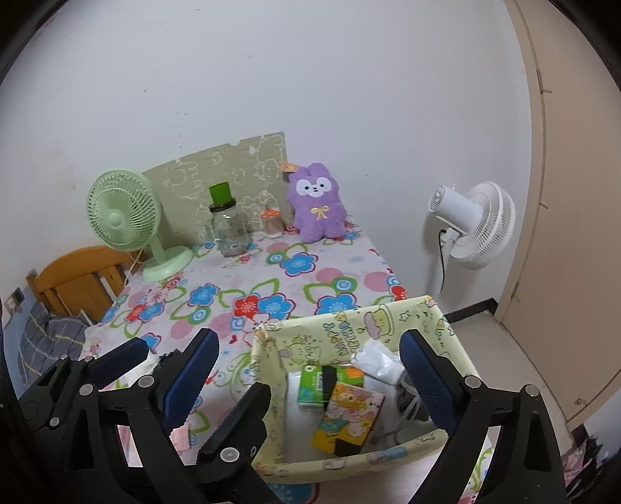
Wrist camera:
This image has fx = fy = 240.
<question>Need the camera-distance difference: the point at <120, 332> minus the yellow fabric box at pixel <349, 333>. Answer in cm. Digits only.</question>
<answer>14.3</answer>
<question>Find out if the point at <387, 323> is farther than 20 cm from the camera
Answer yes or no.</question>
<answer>Yes</answer>
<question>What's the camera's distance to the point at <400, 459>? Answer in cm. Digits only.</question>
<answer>11.6</answer>
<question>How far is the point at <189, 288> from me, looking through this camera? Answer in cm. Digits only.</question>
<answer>51.1</answer>
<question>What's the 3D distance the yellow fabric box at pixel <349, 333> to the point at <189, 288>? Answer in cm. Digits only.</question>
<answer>41.5</answer>
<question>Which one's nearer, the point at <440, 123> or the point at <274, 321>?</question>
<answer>point at <274, 321></answer>
